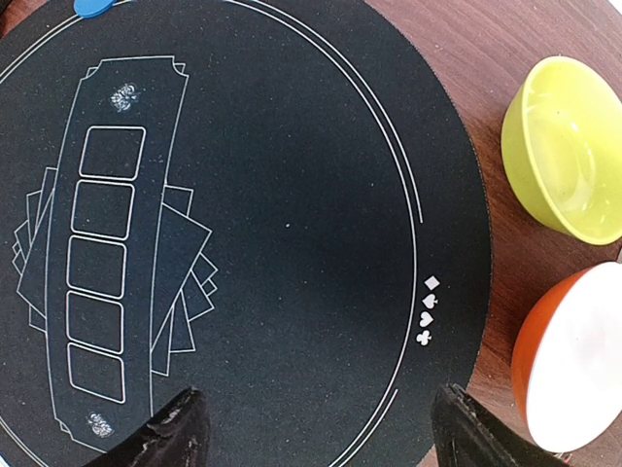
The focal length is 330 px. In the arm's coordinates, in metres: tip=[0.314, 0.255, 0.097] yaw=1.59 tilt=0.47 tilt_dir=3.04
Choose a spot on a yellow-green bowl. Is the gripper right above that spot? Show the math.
Yellow-green bowl: at (562, 122)
Going straight down, the gripper lands at: (310, 339)
Offset right in the picture ≈ 0.179 m
Offset up in the picture ≈ 0.133 m
Picture right, in the arm's axes = (cos(yaw), sin(yaw)) = (cos(1.59), sin(1.59)) = (-0.019, 1.000)
Picture up, in the arm's axes = (-sin(yaw), cos(yaw)) = (-1.000, -0.019)
Move = offset right × picture right + offset up × picture up = 0.179 × (-0.019, 1.000) + 0.133 × (-1.000, -0.019) = (-0.136, 0.176) m
Goal = tip + move = (0.314, 0.255) + (-0.136, 0.176) = (0.178, 0.431) m
Distance to move = √((-0.136)² + 0.176²) = 0.222 m
Lined up (within 0.02 m)? 0.222 ≥ 0.02, so no
